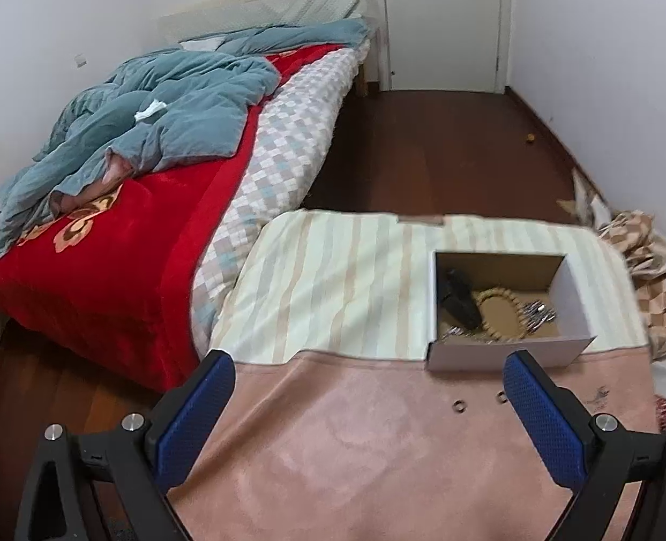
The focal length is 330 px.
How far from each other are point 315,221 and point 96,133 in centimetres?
75.3

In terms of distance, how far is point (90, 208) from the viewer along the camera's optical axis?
635 mm

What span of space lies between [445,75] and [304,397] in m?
2.343

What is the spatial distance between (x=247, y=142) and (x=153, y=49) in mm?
2182

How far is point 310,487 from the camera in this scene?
0.274 metres

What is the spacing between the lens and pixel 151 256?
446mm

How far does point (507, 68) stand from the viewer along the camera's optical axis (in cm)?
176.5

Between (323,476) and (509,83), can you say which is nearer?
(323,476)

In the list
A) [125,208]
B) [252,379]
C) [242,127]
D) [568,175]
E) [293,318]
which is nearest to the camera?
[252,379]

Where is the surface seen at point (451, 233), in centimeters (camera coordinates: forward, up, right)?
(46.4, 5.4, 17.6)

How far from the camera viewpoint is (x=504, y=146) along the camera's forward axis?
1.428 meters

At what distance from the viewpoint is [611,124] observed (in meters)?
0.827

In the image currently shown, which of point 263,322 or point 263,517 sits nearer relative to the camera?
point 263,517

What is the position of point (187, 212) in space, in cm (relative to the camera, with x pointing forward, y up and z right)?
(50.2, 9.2, -24.3)

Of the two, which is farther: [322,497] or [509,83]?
[509,83]

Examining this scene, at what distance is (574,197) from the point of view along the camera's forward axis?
1.116 m

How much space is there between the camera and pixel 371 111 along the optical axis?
6.057 ft

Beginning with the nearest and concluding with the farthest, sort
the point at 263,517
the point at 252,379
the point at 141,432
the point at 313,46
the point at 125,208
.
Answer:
the point at 141,432 → the point at 263,517 → the point at 252,379 → the point at 125,208 → the point at 313,46

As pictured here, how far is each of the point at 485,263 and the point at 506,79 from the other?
227.1cm

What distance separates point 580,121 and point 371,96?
4.603 ft

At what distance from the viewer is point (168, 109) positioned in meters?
0.691

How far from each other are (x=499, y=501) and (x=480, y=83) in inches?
97.37

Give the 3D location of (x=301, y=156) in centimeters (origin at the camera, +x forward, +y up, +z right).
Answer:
(68.2, 24.6, -7.2)
